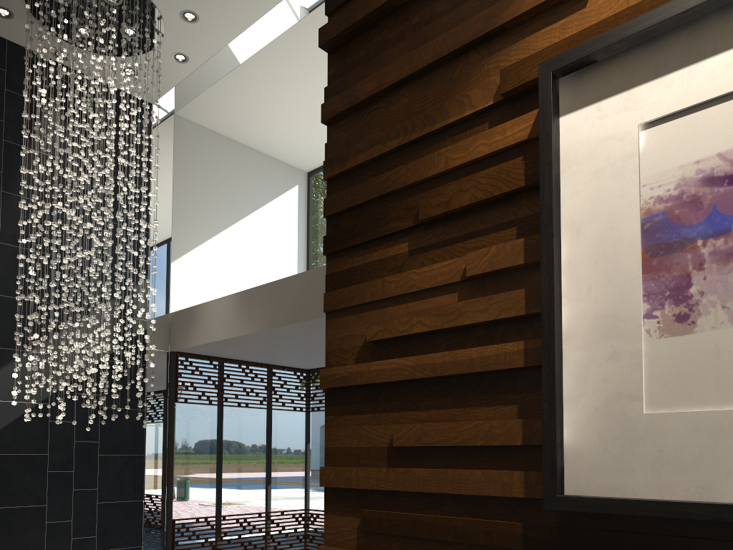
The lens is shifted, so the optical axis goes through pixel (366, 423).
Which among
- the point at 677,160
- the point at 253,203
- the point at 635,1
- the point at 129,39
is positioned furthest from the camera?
the point at 253,203

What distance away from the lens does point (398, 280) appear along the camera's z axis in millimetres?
1335

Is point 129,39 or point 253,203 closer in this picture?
point 129,39

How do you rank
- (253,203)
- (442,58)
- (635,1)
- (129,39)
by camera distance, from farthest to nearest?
(253,203) > (129,39) > (442,58) > (635,1)

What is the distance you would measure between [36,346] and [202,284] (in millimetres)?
2327

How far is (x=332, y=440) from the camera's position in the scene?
147 cm

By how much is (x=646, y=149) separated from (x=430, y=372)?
53cm

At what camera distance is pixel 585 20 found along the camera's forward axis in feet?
3.49

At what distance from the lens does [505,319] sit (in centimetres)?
115

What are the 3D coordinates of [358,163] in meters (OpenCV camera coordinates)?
(-0.02, -0.60, 1.43)

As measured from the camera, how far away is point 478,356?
1172 millimetres

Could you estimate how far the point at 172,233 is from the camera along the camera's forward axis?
7.99m

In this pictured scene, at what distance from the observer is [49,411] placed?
636cm

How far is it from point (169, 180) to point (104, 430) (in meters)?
3.34

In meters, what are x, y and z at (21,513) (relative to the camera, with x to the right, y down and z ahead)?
(-3.68, 0.96, 6.58)

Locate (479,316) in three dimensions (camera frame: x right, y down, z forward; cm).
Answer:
(21, -20, 117)

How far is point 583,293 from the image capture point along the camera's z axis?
1019 mm

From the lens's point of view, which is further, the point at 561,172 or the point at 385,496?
the point at 385,496

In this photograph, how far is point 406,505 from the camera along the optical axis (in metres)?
1.30

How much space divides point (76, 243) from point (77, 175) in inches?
46.0

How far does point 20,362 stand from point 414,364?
19.2 ft

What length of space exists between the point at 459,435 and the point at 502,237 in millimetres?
384

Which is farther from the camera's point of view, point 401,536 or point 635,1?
point 401,536
